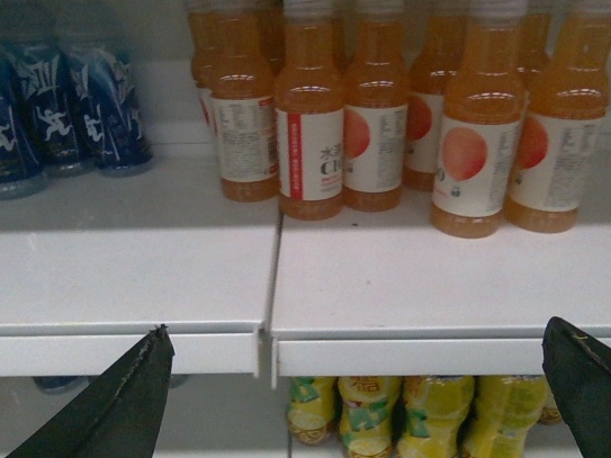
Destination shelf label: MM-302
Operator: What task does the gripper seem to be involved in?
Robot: Picking or stocking bottled drinks
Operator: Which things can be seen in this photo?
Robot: Bottled drinks, white shelves, dark gripper fingers
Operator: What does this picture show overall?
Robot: Two dark gripper fingers face white store-style shelves holding bottles of orange drink, blue bottles and yellow-green bottles.
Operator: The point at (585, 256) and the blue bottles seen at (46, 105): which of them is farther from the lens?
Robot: Between the point at (585, 256) and the blue bottles seen at (46, 105), the object deeper in the scene is the blue bottles seen at (46, 105).
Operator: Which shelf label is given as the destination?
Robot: The destination shelf label is MM-302.
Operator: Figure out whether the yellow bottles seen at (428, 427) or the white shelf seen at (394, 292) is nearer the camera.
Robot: Of the white shelf seen at (394, 292) and the yellow bottles seen at (428, 427), the one in front from the camera's view is the white shelf.
